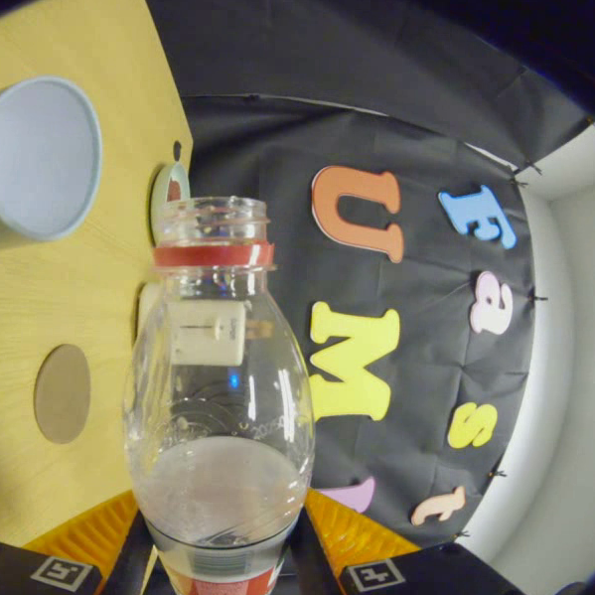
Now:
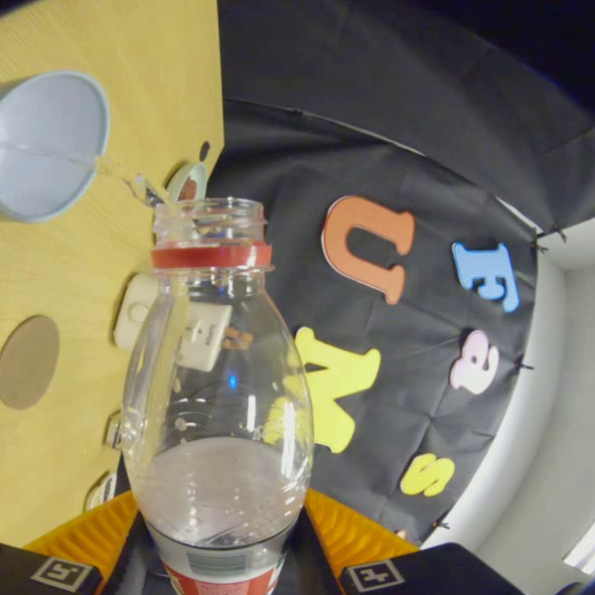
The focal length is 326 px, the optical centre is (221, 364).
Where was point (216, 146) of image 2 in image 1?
[186, 144]
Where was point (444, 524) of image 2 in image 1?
[500, 473]
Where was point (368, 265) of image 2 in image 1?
[364, 230]
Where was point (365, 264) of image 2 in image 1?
[361, 229]
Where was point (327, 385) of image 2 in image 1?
[354, 354]
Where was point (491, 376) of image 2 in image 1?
[509, 314]
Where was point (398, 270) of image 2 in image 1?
[394, 229]
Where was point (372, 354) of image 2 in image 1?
[390, 314]
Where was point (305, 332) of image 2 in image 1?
[320, 306]
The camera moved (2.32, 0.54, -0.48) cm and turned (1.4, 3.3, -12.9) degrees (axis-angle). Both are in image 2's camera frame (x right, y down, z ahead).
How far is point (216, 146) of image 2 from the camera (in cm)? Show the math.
Same point in image 1: (186, 144)
Lens distortion: too large to triangulate
Depth ≈ 63.9 cm
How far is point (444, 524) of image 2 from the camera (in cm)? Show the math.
Same point in image 1: (500, 473)
Lens distortion: too large to triangulate
Depth ≈ 108.6 cm
